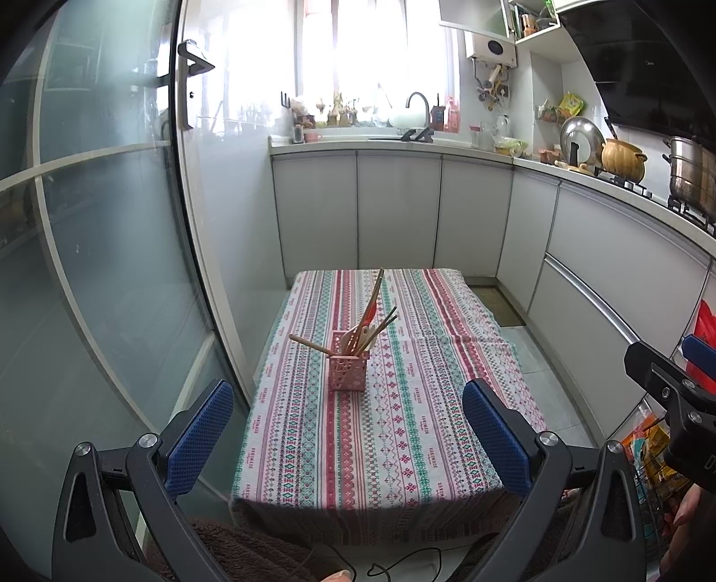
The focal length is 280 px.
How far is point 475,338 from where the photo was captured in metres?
0.662

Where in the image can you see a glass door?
(90, 269)

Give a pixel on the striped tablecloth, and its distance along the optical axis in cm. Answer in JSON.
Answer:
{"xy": [403, 425], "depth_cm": 47.1}

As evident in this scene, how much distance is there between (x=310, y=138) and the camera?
1438 millimetres

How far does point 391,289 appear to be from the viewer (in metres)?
0.892

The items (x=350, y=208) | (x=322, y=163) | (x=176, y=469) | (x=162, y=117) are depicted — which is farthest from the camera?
(x=350, y=208)

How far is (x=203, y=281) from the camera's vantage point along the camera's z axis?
17.62 inches

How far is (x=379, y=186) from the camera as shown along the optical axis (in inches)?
47.98

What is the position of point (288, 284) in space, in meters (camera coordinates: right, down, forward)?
(-0.347, -0.099, 1.520)

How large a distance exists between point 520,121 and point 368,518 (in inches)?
82.81

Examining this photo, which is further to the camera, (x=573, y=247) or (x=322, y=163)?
(x=322, y=163)

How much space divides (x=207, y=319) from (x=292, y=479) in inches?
13.15

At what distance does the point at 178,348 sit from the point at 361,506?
38.5 centimetres

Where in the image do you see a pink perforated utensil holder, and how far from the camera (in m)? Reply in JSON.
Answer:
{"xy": [348, 373], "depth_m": 0.515}

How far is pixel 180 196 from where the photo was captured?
1.186 feet

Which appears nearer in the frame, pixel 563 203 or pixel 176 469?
pixel 176 469

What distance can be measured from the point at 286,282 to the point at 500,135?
162.6 cm

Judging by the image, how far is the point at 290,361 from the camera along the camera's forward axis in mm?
615

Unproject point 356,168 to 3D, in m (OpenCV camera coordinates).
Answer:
(0.032, -0.625, 1.173)

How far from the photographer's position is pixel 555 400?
2.622 feet
